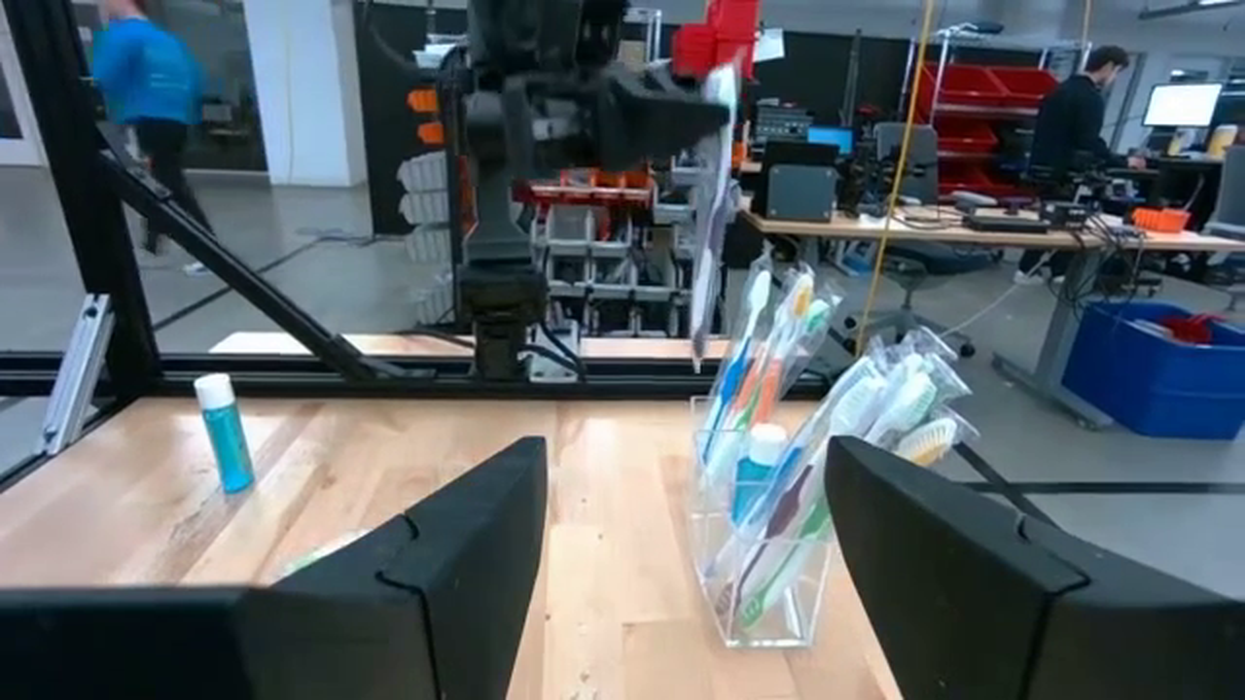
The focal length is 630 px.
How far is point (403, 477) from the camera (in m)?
0.520
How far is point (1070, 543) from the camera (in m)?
0.067
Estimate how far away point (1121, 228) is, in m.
2.364
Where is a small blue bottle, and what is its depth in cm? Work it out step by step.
Pixel: (214, 387)
Edges: (210, 376), (242, 488)
Apparent size = sqrt((242 - 210)^2 + (488 - 376)^2) = 116 px
Physical size ≈ 9.4 cm
Distance from the camera = focal length * physical size / apparent size = 630 * 9.4 / 116 = 51.1 cm
